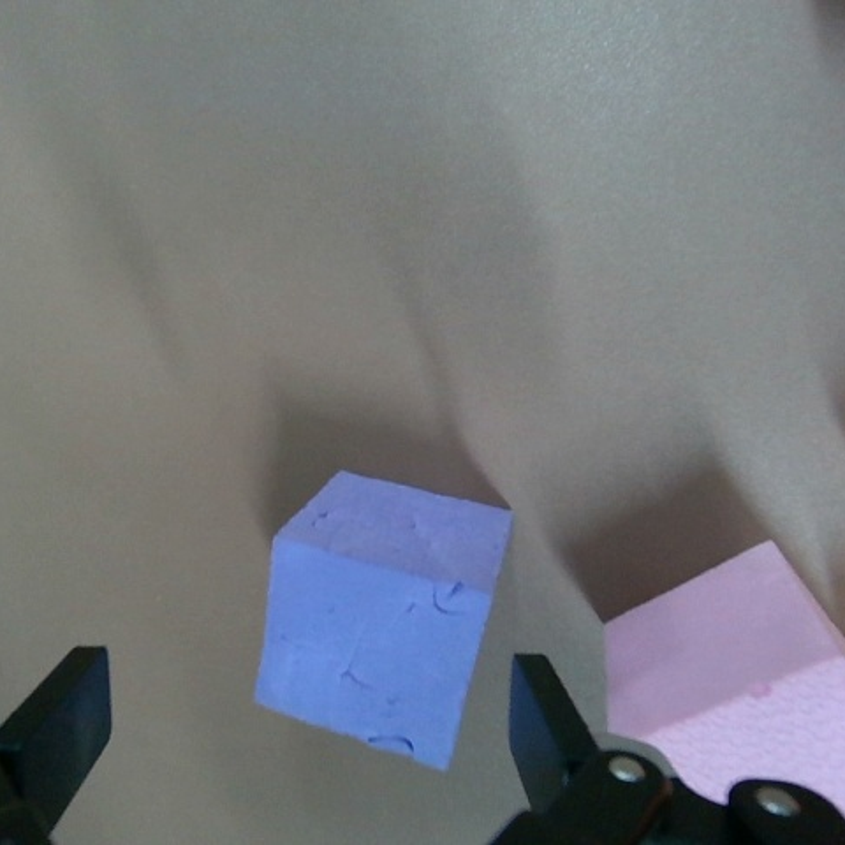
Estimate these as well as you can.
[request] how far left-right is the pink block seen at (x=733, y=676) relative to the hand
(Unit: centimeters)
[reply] right 10.4
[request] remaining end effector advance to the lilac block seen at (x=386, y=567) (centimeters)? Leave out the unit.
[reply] 2.2
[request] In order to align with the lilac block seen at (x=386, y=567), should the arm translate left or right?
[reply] right
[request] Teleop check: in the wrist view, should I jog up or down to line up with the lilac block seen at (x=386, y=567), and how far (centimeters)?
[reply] up 2.3
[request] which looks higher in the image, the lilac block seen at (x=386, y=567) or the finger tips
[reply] the lilac block seen at (x=386, y=567)
